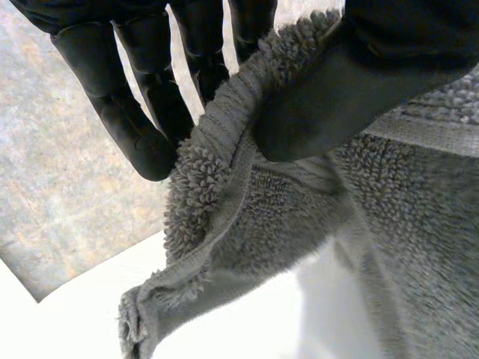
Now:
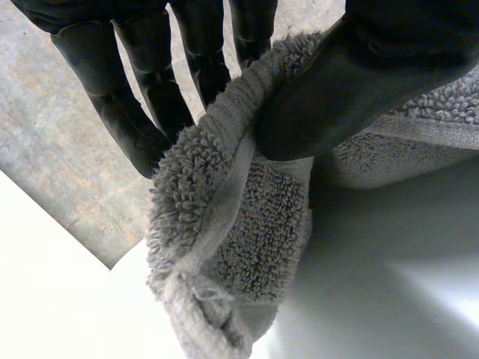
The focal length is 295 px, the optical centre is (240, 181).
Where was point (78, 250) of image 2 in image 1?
[3, 278]
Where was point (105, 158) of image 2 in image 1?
[59, 182]
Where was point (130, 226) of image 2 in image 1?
[72, 258]
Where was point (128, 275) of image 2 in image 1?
[53, 323]
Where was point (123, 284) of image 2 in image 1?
[44, 334]
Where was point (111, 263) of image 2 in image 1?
[40, 295]
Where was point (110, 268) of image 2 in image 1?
[38, 301]
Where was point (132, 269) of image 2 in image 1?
[60, 315]
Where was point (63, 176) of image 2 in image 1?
[6, 193]
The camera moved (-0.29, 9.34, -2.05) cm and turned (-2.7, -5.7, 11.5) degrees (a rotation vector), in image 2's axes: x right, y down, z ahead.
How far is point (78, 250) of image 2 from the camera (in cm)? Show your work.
In image 1: (3, 278)
Lens distortion: small
Corrected for the turn = (3, 278) rotated by (2.7, 5.7, -11.5) degrees = (71, 296)
Shift in y = 296 - 250 = 46 px
Pixels from centre = 296 - 181 = 115 px
Depth = (focal length * move down - pixels from centre * move ahead) / shift = (295 * 9.34 - 115 * (-2.05)) / 46 = (2755.3 - (-235.75)) / 46 = 2991.05 / 46 = 65.0 cm
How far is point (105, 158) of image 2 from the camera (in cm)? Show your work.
In image 1: (59, 182)
Lens distortion: small
Corrected for the turn = (59, 182) rotated by (2.7, 5.7, -11.5) degrees = (100, 200)
Shift in y = 200 - 158 = 42 px
Pixels from centre = 200 - 181 = 19 px
Depth = (focal length * move down - pixels from centre * move ahead) / shift = (295 * 9.34 - 19 * (-2.05)) / 42 = (2755.3 - (-38.95)) / 42 = 2794.25 / 42 = 66.5 cm
